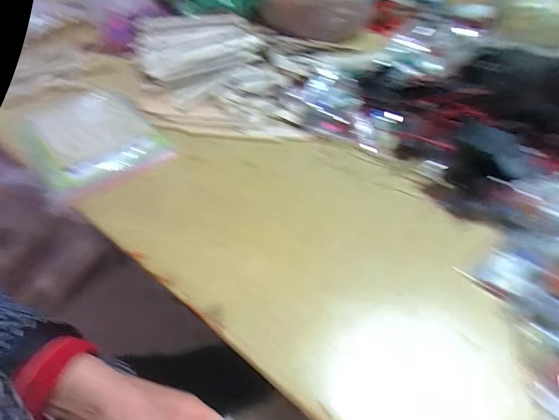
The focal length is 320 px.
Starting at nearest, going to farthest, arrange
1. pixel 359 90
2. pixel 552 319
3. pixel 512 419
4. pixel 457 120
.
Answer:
pixel 512 419, pixel 552 319, pixel 457 120, pixel 359 90

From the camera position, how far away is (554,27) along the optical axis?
58.1 cm

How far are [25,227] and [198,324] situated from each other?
0.808 meters

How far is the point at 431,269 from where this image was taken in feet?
1.041

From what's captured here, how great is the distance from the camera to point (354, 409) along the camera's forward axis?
0.773 feet

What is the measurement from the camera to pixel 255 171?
17.38 inches

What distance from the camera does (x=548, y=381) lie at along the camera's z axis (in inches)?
9.43

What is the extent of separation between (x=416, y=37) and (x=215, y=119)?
1.240 feet

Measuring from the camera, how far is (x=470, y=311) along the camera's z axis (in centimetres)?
28.8

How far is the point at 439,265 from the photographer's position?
320 mm

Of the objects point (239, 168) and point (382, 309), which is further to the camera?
point (239, 168)

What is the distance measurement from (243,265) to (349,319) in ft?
0.379

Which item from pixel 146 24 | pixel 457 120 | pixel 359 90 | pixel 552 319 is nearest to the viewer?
pixel 552 319

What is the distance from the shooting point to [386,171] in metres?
0.429

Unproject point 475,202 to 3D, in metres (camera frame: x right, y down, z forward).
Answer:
(0.219, -0.009, 0.360)

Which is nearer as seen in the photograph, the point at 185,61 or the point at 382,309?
the point at 382,309

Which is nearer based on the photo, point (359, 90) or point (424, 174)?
point (424, 174)

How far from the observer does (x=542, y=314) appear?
267 mm

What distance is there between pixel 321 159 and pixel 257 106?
0.173 metres

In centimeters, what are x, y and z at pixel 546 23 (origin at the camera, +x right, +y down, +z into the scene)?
(48.1, -33.5, 57.8)

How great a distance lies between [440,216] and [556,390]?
18.2 centimetres

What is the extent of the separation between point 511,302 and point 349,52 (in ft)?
1.975

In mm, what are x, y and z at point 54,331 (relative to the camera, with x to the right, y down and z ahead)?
(-222, 120, 317)
